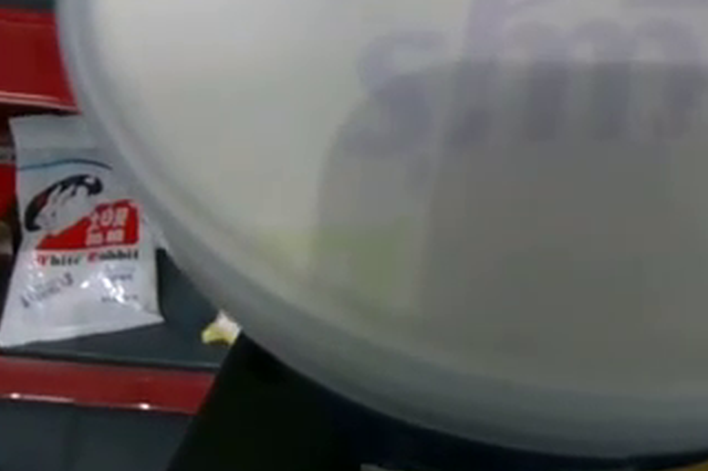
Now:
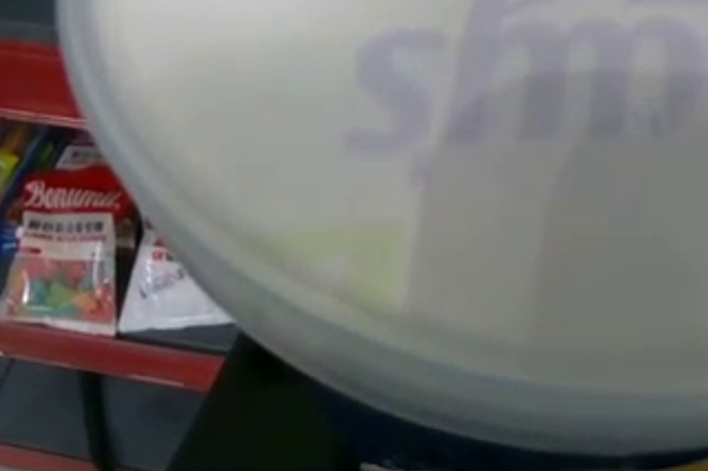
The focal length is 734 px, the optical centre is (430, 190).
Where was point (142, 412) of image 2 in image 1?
[25, 438]
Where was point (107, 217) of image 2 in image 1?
out of view
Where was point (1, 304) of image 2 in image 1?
out of view
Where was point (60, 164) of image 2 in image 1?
out of view
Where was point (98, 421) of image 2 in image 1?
out of view
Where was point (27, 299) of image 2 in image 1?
out of view
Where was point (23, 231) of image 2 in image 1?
out of view
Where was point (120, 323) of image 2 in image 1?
out of view
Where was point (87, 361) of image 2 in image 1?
out of view
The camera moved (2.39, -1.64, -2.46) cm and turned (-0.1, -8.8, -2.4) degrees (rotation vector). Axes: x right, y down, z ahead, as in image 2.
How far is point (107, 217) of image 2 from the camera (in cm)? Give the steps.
Match in image 1: out of view, so can't triangulate
Estimated depth: about 73.3 cm
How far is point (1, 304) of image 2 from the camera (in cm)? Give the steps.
Match in image 1: out of view, so can't triangulate
Estimated depth: about 73.0 cm
